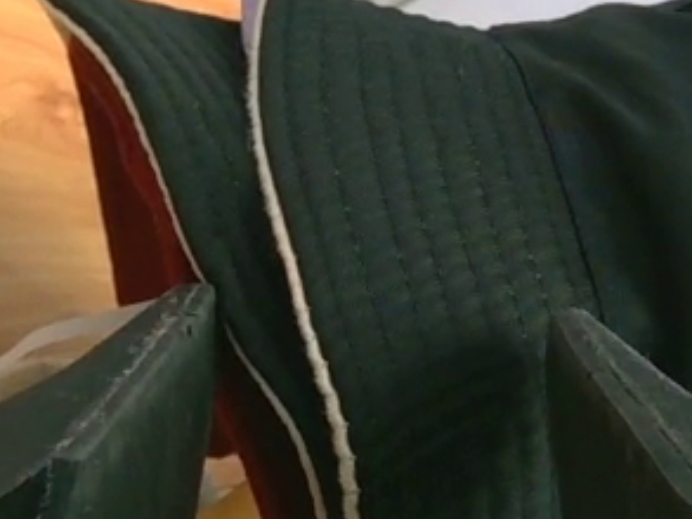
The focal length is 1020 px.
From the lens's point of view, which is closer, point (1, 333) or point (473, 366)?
point (473, 366)

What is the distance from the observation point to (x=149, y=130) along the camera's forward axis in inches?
6.24

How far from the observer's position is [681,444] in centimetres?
9.2

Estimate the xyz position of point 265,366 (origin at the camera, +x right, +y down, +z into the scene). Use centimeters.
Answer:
(-1.1, 1.5, 14.8)

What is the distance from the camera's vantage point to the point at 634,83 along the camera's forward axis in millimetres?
195

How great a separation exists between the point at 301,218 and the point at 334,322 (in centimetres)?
1.7

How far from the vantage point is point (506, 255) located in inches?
6.57

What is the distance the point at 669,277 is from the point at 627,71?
4.5 centimetres

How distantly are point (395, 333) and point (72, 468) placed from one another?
74mm

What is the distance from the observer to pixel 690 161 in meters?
0.184

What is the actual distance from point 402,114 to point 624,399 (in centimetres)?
8.0

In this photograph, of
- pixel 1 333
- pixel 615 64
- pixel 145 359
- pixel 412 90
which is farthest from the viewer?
pixel 1 333

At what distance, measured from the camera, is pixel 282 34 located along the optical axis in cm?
17.1

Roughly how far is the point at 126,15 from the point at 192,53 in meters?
0.013

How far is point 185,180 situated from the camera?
6.18 inches

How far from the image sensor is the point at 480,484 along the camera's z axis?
156mm

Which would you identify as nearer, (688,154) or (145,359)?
(145,359)

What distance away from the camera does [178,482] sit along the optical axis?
0.128 m

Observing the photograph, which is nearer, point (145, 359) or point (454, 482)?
point (145, 359)

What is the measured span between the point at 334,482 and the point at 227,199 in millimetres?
45

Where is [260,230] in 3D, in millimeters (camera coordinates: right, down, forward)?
(-13, -5, 158)

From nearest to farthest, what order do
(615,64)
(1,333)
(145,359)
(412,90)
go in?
(145,359), (412,90), (615,64), (1,333)

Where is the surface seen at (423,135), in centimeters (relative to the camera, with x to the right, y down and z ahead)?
(1.3, -2.1, 17.1)
